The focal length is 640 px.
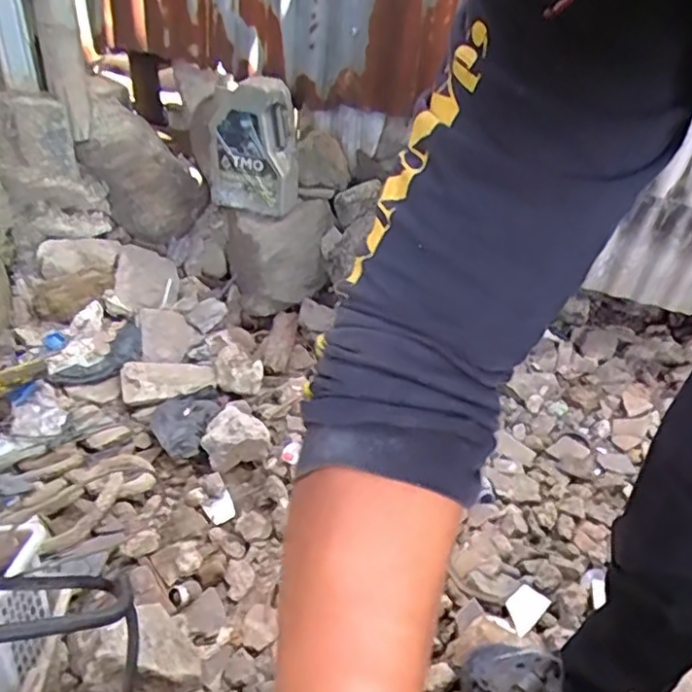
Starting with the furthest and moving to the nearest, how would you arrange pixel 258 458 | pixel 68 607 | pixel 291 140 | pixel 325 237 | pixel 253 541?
1. pixel 325 237
2. pixel 291 140
3. pixel 258 458
4. pixel 253 541
5. pixel 68 607

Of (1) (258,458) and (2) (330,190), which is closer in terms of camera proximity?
(1) (258,458)

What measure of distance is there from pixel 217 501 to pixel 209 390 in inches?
11.41

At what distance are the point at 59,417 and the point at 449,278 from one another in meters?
1.214

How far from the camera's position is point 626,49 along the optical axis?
0.687ft

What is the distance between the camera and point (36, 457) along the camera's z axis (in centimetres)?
120.3

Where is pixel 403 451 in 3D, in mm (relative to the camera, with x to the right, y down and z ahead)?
(23, 42, 254)

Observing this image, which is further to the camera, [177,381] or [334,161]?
[334,161]

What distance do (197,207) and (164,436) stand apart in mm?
719

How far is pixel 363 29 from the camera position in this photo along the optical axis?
4.776 feet

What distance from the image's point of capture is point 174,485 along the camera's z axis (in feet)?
4.058

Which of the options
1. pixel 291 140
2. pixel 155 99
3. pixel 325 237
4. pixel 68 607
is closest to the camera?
pixel 68 607

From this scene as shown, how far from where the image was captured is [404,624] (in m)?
0.245

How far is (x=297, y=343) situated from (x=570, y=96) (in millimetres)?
1428

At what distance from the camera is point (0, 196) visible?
132.9 centimetres

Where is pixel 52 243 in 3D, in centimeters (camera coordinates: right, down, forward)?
(-66.7, -23.3, 146.5)

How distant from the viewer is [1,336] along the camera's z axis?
1.354m

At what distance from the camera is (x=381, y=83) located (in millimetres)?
1519

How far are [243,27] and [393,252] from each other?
142.6 cm

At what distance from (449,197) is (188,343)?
1.367 metres

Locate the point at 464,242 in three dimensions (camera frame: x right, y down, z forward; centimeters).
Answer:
(4.5, -3.9, 24.4)

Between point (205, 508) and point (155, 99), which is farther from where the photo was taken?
point (155, 99)

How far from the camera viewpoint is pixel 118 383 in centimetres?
139.8
